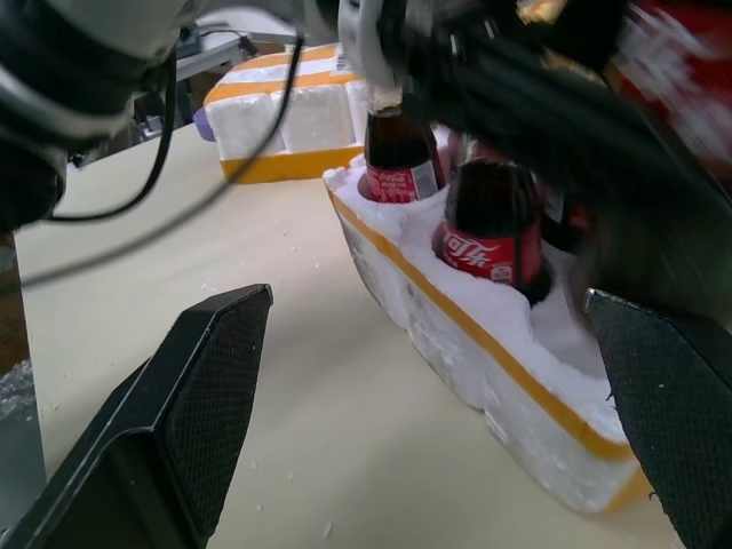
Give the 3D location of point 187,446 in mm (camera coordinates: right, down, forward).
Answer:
(-24, 24, 62)

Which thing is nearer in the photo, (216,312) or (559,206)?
(216,312)

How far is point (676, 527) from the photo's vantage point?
0.228 feet

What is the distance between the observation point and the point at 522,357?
0.609 feet

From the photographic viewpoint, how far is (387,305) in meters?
0.324

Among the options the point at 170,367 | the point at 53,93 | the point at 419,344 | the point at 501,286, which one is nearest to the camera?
the point at 170,367

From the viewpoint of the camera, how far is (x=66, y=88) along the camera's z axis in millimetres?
176

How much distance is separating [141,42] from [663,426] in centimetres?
20.5

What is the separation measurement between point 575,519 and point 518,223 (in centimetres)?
14.8

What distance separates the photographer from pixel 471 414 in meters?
0.273

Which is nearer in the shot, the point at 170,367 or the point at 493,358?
the point at 170,367

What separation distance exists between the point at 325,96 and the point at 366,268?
22.4cm

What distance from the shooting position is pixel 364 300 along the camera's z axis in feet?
1.185

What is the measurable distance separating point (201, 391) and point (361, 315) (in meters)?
0.285

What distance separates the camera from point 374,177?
11.67 inches

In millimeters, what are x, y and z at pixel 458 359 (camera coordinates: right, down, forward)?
(54, 47, 251)

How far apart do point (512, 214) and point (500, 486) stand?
0.468 ft

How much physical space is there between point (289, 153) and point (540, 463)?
1.336 ft

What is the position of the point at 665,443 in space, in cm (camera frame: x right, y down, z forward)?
(4.9, 2.7, 7.2)

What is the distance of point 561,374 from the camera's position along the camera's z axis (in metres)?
0.176

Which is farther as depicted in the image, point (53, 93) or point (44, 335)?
point (44, 335)

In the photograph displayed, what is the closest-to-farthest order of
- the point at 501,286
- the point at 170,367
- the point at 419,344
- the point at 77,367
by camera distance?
the point at 170,367, the point at 501,286, the point at 419,344, the point at 77,367

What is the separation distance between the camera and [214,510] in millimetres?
69
